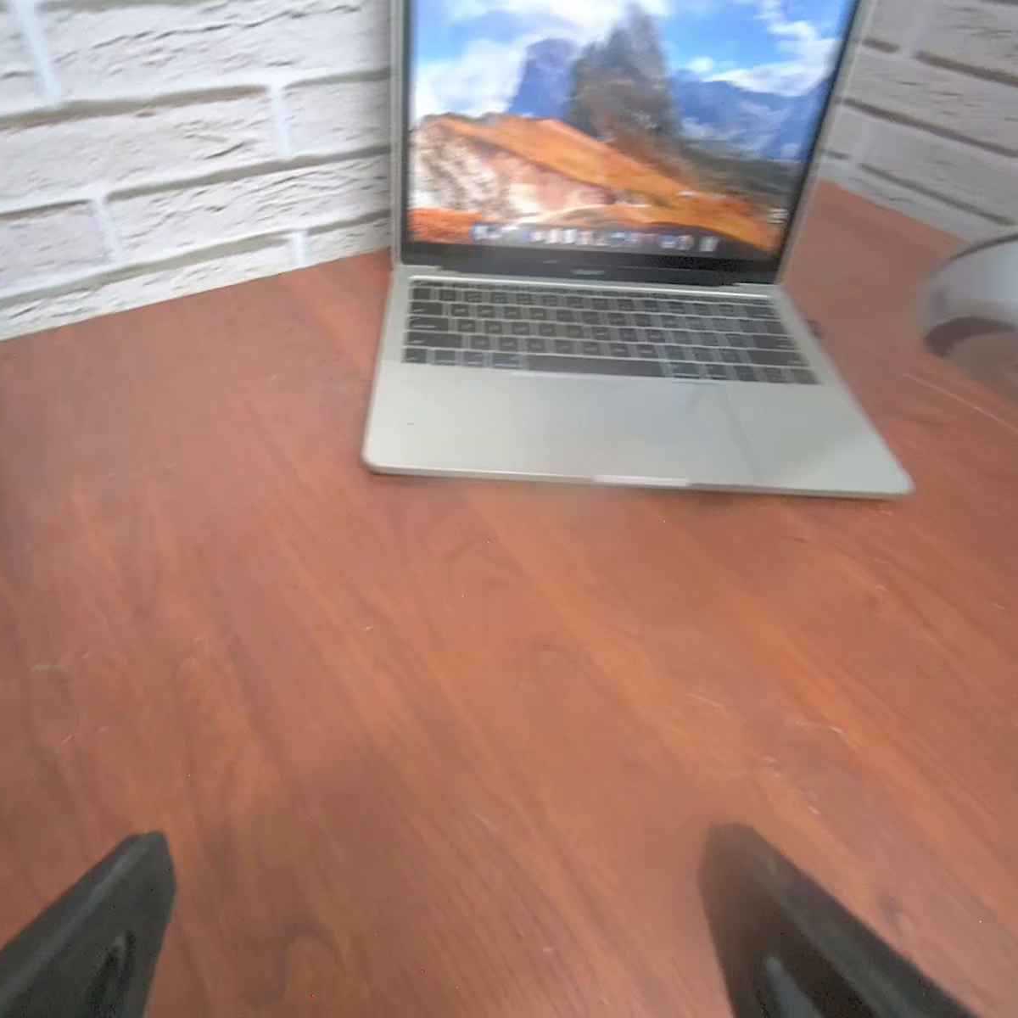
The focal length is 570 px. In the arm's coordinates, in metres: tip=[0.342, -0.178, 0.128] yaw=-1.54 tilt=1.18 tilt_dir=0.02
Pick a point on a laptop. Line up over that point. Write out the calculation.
Laptop: at (599, 344)
Going straight down, the gripper lands at: (435, 948)
Offset right in the image ≈ 0.111 m
Offset up in the image ≈ 0.317 m
Image right, in the arm's axes = (cos(yaw), sin(yaw)) = (cos(-1.54), sin(-1.54)) = (0.031, -1.000)
Image up, in the arm's axes = (-sin(yaw), cos(yaw)) = (1.000, 0.031)
Move = offset right × image right + offset up × image up = 0.111 × (0.031, -1.000) + 0.317 × (1.000, 0.031) = (0.320, -0.101) m
Goal = tip + move = (0.342, -0.178) + (0.320, -0.101) = (0.662, -0.279) m
Length of the move = √(0.320² + (-0.101)²) = 0.336 m
Lined up already (within 0.02 m)? 0.336 ≥ 0.02, so no
